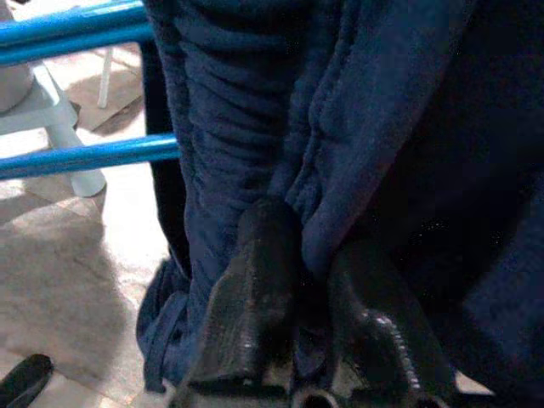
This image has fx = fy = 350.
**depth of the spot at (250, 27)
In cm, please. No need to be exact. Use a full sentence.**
In this image, the depth of the spot at (250, 27) is roughly 7 centimetres.

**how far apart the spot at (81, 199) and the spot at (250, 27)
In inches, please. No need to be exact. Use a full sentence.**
As the crow flies, the spot at (81, 199) to the spot at (250, 27) is 33 inches.

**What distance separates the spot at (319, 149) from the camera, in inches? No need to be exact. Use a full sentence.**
Relative to the camera, the spot at (319, 149) sits at a depth of 3 inches.

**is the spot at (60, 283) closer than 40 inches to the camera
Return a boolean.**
True

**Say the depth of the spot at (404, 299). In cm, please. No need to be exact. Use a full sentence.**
The spot at (404, 299) is at a depth of 6 centimetres.

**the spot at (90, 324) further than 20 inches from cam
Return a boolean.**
True

